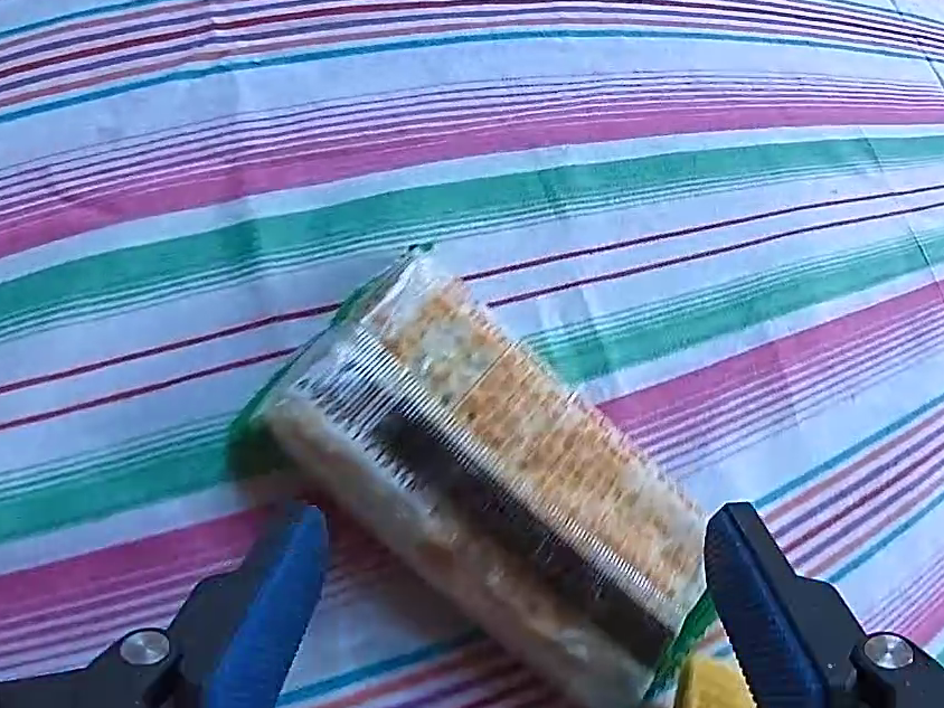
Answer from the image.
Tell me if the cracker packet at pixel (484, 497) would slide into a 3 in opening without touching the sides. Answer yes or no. Yes.
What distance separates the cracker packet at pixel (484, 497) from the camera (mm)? 129 mm.
